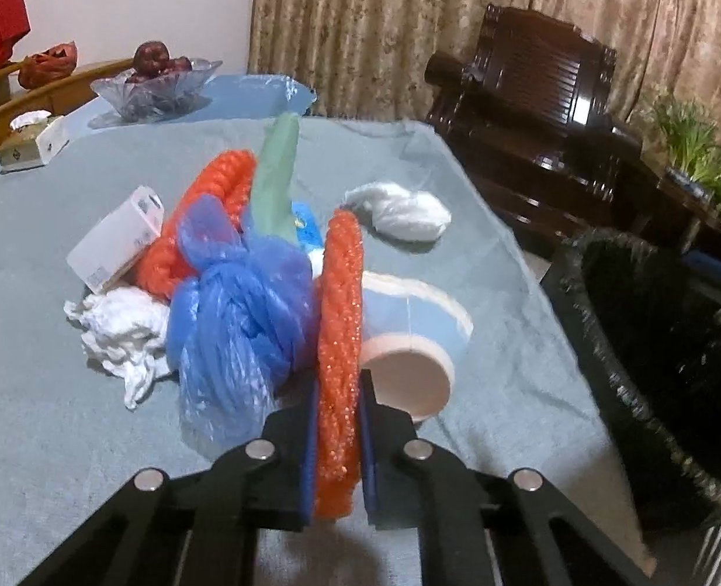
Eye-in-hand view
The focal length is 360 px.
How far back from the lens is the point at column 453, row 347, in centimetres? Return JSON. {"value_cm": 18.8}
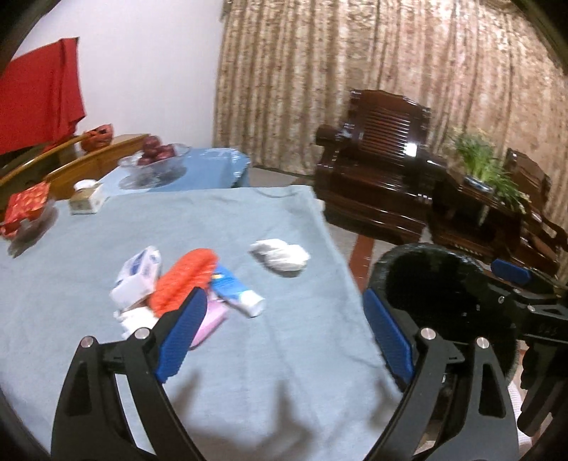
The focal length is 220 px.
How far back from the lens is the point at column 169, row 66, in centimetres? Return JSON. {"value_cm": 137.4}
